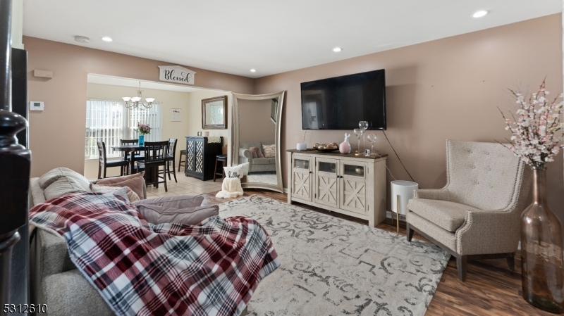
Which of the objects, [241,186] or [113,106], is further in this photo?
[113,106]

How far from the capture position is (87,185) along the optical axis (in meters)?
2.19

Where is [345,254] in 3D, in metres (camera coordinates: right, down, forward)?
(0.61, 0.93, 2.56)

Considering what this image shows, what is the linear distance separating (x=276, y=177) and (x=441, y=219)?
128 inches

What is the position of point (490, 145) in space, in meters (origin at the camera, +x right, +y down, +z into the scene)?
(2.07, -0.13, 2.64)

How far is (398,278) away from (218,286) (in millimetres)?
1589

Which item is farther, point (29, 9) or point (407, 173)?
point (407, 173)

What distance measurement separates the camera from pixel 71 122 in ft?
11.4

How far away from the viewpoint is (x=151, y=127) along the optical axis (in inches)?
288

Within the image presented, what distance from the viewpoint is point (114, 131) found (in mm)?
6809

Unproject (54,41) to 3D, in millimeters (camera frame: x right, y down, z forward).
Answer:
(-2826, -1446, 3305)

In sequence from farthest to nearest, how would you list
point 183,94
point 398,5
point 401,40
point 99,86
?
point 183,94 → point 99,86 → point 401,40 → point 398,5

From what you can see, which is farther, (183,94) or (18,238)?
(183,94)

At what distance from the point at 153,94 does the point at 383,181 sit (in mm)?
6457

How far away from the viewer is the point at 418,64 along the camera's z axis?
3391 millimetres

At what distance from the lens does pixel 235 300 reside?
4.10ft

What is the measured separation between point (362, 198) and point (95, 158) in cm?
637

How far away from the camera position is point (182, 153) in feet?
24.9

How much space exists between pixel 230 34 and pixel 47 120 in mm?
2520

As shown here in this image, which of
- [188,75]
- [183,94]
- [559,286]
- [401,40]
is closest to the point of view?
[559,286]

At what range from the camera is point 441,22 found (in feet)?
8.95

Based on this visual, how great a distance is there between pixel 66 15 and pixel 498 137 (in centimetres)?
459

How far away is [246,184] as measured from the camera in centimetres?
536
